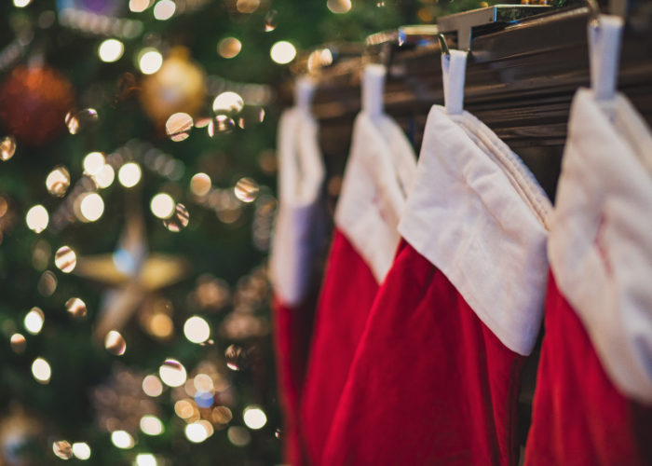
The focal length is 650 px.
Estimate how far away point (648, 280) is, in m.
0.35
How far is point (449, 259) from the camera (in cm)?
50.0
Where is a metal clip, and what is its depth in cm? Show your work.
Location: (484, 20)
Endpoints: (440, 31), (549, 6)
Span in the image = √((549 − 440)² + (31 − 6)²) = 112 px
Physical span ≈ 8.2 cm
Distance from the camera = focal length × physical span ÷ span in the image = 650 × 8.2 ÷ 112 = 47.6 cm
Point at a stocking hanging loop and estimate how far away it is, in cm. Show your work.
Location: (604, 54)
Endpoints: (603, 101), (605, 15)
Span in the image = √((605 − 603)² + (101 − 15)²) = 86 px
Physical span ≈ 5.0 cm
Distance from the camera = focal length × physical span ÷ span in the image = 650 × 5.0 ÷ 86 = 37.8 cm
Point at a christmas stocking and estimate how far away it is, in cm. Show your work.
Location: (449, 312)
Endpoints: (413, 463), (494, 136)
Span in the image = √((494 − 413)² + (463 − 136)²) = 337 px
Physical span ≈ 26.3 cm
Distance from the camera = focal length × physical span ÷ span in the image = 650 × 26.3 ÷ 337 = 50.7 cm
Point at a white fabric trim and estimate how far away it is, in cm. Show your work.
Location: (481, 225)
Endpoints: (436, 105), (529, 351)
Span in the image = √((529 − 436)² + (351 − 105)²) = 263 px
Physical span ≈ 19.0 cm
Distance from the camera = focal length × physical span ÷ span in the image = 650 × 19.0 ÷ 263 = 47.0 cm
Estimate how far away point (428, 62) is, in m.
0.56
